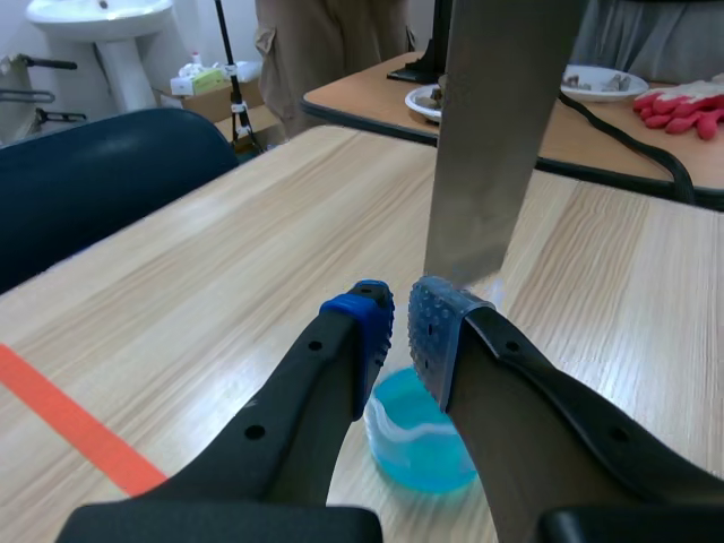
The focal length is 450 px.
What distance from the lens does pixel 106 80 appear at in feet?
7.526

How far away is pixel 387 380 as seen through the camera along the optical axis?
0.293 metres

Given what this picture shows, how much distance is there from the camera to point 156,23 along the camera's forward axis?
6.904 ft

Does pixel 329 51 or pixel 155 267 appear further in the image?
pixel 329 51

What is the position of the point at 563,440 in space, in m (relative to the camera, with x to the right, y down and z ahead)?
(0.031, 0.025, 0.069)

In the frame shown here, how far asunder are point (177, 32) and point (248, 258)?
2.316m

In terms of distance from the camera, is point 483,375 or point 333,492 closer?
point 483,375

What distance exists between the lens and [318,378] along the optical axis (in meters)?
0.082

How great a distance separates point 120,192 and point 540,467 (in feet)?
1.994

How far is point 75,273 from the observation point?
1.412 ft

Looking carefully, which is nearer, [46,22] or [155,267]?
[155,267]

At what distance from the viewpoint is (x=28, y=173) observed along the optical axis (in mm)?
491

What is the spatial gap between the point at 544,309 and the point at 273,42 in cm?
133.4

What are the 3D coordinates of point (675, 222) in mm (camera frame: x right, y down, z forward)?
(338, -63, 478)

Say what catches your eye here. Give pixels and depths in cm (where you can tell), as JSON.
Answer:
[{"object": "beaker", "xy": [413, 442]}, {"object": "plate", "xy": [424, 103], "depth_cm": 73.5}]

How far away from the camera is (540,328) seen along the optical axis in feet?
1.181

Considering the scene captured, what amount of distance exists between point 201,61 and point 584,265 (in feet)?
7.911

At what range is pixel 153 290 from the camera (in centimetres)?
40.9
